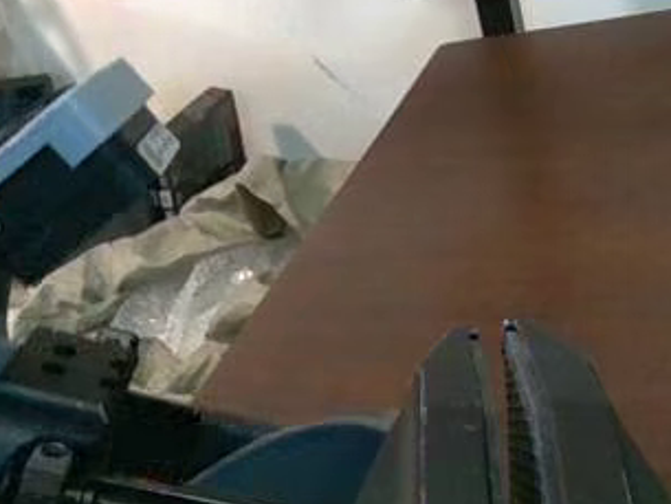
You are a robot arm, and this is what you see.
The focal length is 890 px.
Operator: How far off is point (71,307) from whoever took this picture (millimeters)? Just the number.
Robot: 1030
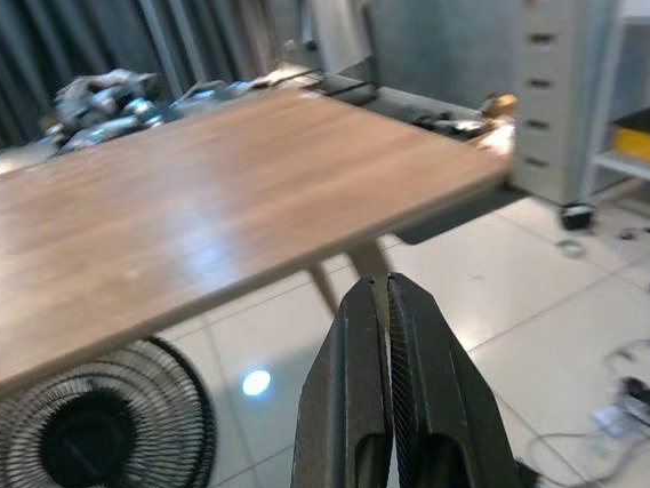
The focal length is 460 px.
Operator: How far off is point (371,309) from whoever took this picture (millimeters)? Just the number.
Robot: 89
